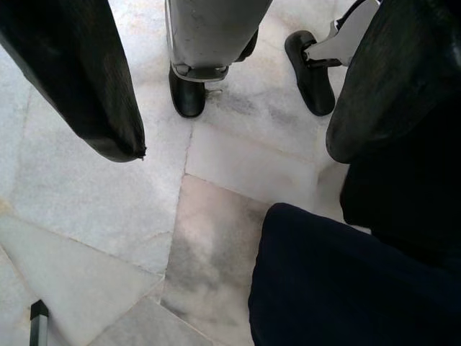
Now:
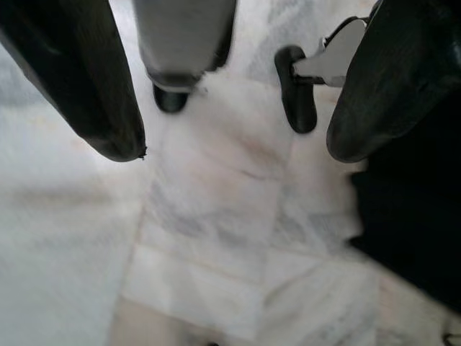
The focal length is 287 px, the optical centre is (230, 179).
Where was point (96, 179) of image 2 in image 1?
[152, 56]
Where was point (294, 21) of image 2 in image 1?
out of view
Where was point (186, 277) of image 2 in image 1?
[241, 150]
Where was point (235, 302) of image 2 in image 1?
[288, 175]
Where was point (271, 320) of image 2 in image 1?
[323, 194]
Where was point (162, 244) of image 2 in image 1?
[216, 117]
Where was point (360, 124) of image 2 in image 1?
on the gripper
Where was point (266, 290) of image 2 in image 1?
[316, 164]
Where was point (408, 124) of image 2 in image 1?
on the gripper
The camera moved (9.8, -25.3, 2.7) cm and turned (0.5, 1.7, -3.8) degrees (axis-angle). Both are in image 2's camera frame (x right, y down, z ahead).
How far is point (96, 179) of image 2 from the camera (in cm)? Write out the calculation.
Same point in image 1: (152, 56)
Lens distortion: small
With the camera's turn undone = (152, 56) rotated by (-0.5, -1.7, 3.8) degrees = (151, 53)
Parallax in y = 53 - 179 = -126 px
Pixels from centre = 53 - 179 = -126 px
Depth = (focal length · move down - pixels from centre · move ahead) / parallax = (287 · (-25.3) - (-126) · 2.7) / (-126) = (-7261.1 - (-340.2)) / (-126) = -6920.9 / (-126) = 54.9 cm
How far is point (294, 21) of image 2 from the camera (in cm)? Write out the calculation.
Same point in image 1: out of view, so can't triangulate
Estimated depth ≈ 60.9 cm
